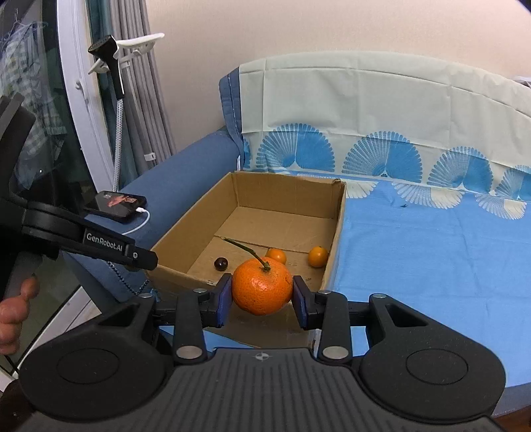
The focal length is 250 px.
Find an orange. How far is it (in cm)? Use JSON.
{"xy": [261, 286], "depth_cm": 12.3}
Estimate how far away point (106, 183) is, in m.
1.08
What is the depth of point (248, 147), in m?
0.82
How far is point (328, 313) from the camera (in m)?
0.08
